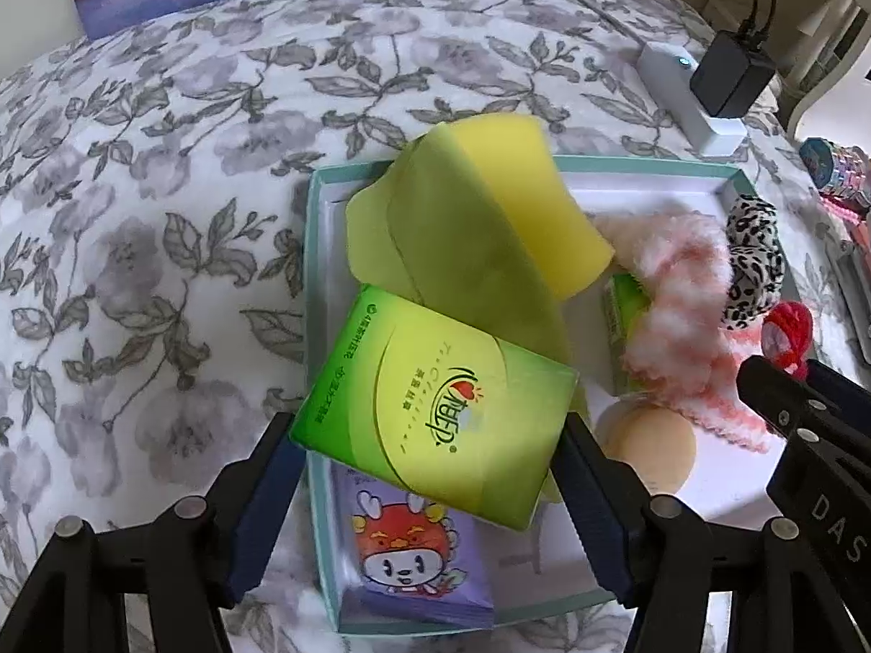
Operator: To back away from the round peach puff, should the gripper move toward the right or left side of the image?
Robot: left
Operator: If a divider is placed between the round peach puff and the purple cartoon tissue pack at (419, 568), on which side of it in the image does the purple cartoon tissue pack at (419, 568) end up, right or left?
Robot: left
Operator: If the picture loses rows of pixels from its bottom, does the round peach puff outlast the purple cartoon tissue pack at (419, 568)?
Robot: yes
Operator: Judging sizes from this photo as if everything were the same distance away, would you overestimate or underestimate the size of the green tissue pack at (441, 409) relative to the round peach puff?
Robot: overestimate
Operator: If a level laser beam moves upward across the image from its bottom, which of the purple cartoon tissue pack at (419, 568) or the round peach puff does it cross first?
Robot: the purple cartoon tissue pack
